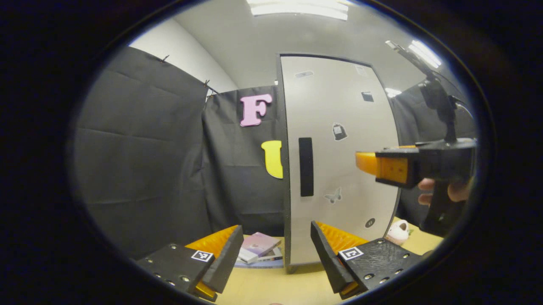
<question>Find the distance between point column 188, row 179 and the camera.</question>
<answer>83.6 cm</answer>
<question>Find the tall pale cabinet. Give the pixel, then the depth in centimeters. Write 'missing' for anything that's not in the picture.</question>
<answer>column 339, row 178, 30.8 cm</answer>
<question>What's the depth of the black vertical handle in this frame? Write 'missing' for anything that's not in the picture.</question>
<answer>31.6 cm</answer>
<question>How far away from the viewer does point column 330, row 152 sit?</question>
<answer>31.4 cm</answer>
